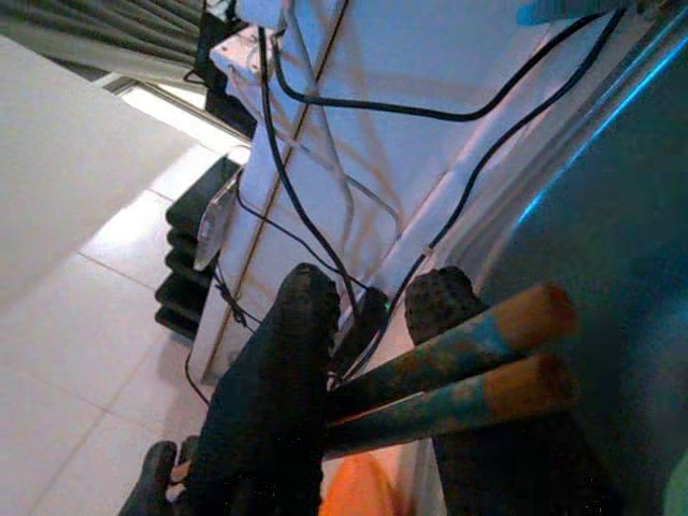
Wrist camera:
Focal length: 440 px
the spot at pixel (254, 181) distance to camera	20.1 inches.
camera-to-spot at pixel (68, 497) distance	29.5 inches.
camera-to-spot at pixel (467, 261) distance	15.6 inches.
camera depth of the spot at pixel (268, 157)	18.9 inches.
farther of the spot at pixel (75, 488) and the spot at pixel (474, 272)	The spot at pixel (75, 488).
distance from the spot at pixel (474, 272) to the spot at pixel (254, 181)	10.9 inches.
